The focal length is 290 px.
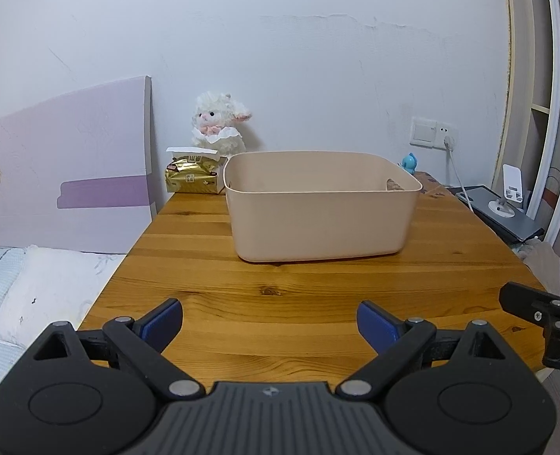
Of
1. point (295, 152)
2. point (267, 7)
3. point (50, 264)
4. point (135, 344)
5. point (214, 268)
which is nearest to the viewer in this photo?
point (135, 344)

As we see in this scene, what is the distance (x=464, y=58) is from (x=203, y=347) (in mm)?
1030

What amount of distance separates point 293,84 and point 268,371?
2.395ft

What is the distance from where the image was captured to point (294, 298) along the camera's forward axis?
0.367m

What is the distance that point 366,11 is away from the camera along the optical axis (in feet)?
2.093

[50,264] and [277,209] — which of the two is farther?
[50,264]

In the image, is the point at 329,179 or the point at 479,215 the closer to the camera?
the point at 329,179

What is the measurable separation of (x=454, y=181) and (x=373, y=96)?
41.8 centimetres

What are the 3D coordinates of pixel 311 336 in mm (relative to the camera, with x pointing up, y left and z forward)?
(-122, -36, 311)

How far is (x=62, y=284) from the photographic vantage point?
723 millimetres

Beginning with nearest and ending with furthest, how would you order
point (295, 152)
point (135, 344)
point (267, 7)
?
point (135, 344), point (295, 152), point (267, 7)

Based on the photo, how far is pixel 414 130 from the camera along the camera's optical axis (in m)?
0.806

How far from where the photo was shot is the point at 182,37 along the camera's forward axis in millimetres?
672

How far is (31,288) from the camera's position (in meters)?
0.693

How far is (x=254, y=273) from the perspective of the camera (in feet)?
1.349

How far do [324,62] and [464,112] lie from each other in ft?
1.611

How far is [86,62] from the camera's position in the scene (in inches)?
26.42

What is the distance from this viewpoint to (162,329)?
0.113 metres

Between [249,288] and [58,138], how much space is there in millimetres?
845

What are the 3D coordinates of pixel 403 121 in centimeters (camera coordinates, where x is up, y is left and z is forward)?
(32.4, -37.9, 79.7)

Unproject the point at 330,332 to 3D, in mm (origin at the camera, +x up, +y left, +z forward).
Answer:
(-120, -59, 318)

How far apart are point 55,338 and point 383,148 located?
90.8 centimetres

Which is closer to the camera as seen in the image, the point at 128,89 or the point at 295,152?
the point at 295,152
